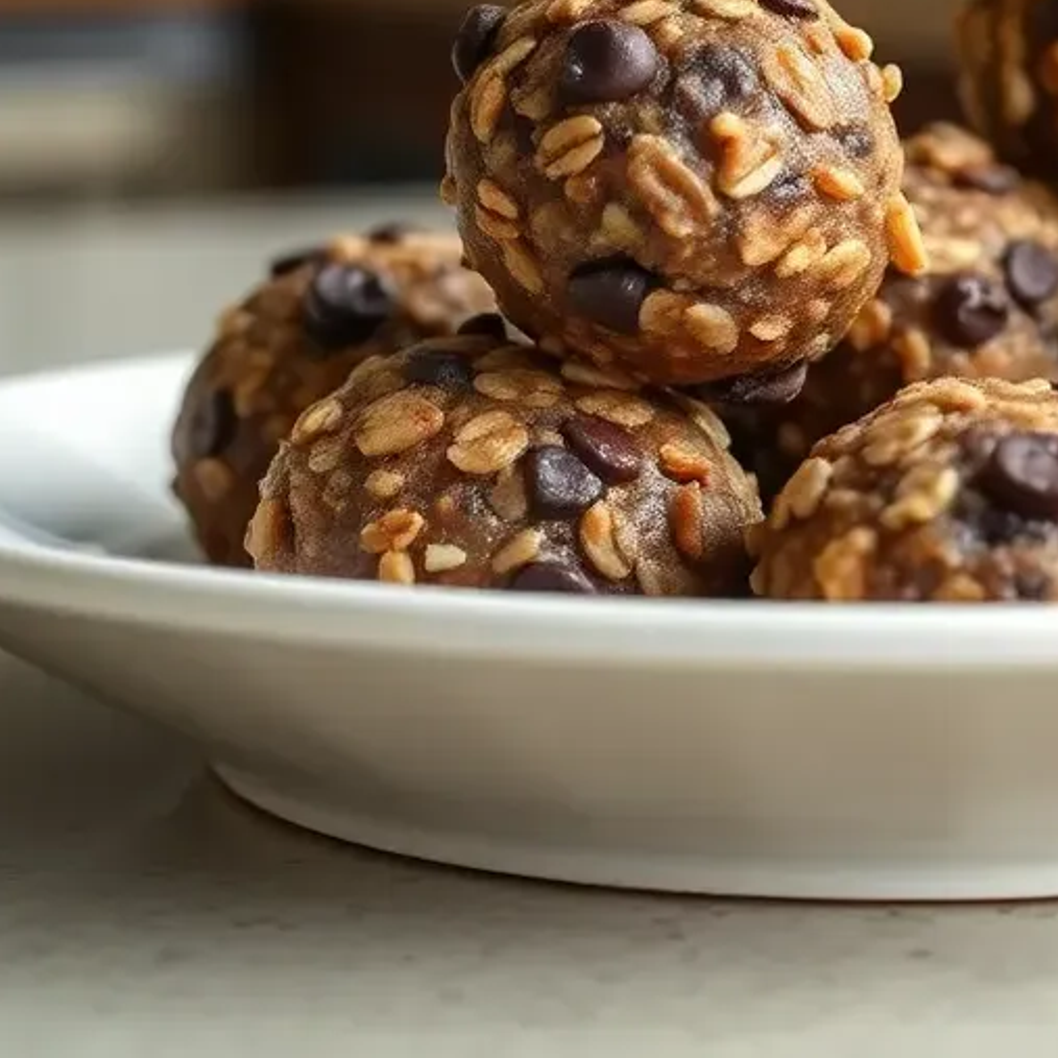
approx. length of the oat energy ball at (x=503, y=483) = 4.5 cm
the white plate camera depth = 47.3 cm
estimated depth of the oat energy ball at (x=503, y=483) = 49.8 cm
